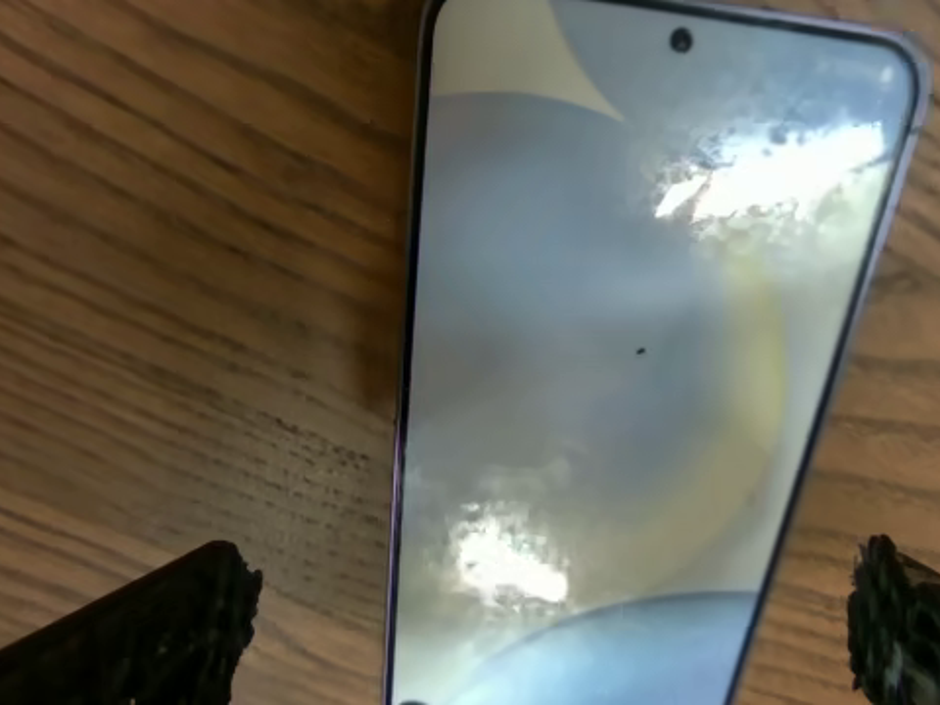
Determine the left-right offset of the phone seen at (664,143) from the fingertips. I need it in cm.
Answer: right: 1.7
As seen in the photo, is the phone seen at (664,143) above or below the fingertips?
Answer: Above
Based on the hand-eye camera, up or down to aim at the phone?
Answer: up
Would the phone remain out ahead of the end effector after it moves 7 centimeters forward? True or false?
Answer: False
